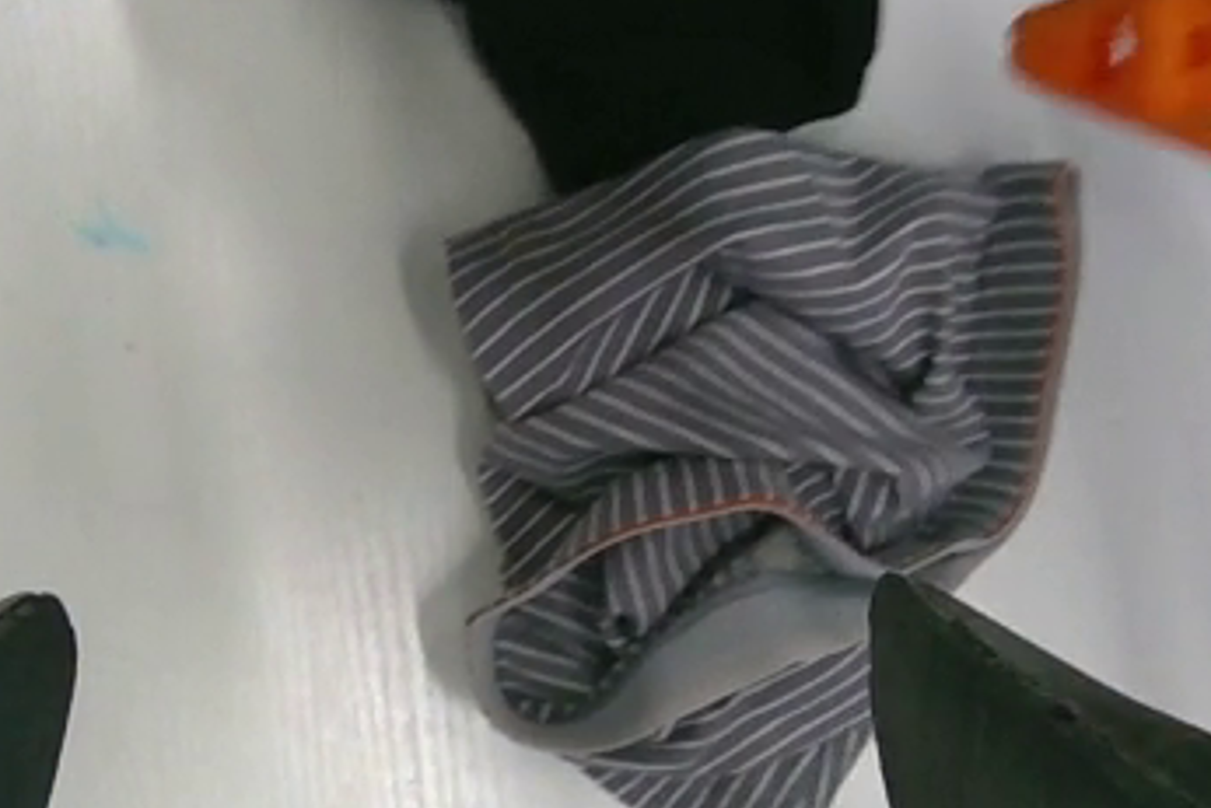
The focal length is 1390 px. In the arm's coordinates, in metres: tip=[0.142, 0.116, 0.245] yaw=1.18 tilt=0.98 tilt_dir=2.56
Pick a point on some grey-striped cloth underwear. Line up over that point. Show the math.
Grey-striped cloth underwear: at (768, 358)
Going straight down, the gripper lands at: (255, 581)
Gap right in the image ≈ 0.127 m
Gap up in the image ≈ 0.058 m
Image right, in the arm's axes = (cos(yaw), sin(yaw)) = (cos(1.18), sin(1.18)) = (0.381, 0.925)
Image up, in the arm's axes = (-sin(yaw), cos(yaw)) = (-0.925, 0.381)
Move = gap right × image right + gap up × image up = 0.127 × (0.381, 0.925) + 0.058 × (-0.925, 0.381) = (-0.005, 0.140) m
Target = tip + move = (0.142, 0.116) + (-0.005, 0.140) = (0.137, 0.256) m
Length of the move = √((-0.005)² + 0.140²) = 0.140 m
Already lined up (within 0.02 m)? 0.140 ≥ 0.02, so no
